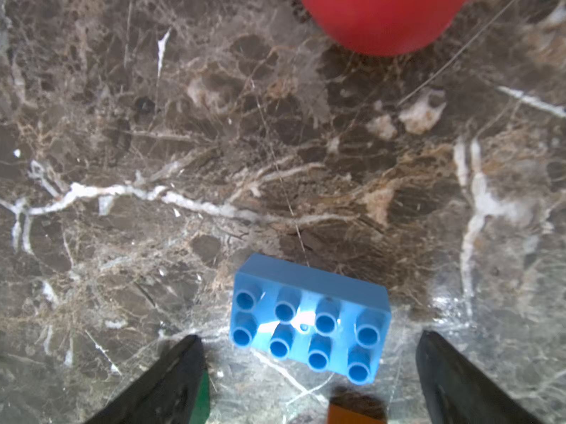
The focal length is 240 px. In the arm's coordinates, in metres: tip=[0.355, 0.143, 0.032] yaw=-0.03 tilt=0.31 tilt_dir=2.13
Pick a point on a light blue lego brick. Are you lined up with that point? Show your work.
Light blue lego brick: at (311, 315)
Where the gripper would land: (313, 346)
Offset right in the image ≈ -0.001 m
Offset up in the image ≈ 0.012 m
Image right, in the arm's axes = (cos(yaw), sin(yaw)) = (cos(-0.03), sin(-0.03)) = (1.000, -0.030)
Image up, in the arm's axes = (-sin(yaw), cos(yaw)) = (0.030, 1.000)
Move = offset right · image right + offset up · image up = -0.001 · (1.000, -0.030) + 0.012 · (0.030, 1.000) = (-0.001, 0.012) m
Target = tip + move = (0.355, 0.143) + (-0.001, 0.012) = (0.354, 0.155) m
Distance to move = √((-0.001)² + 0.012²) = 0.012 m
Lined up (within 0.02 m)? 0.012 < 0.02, so yes
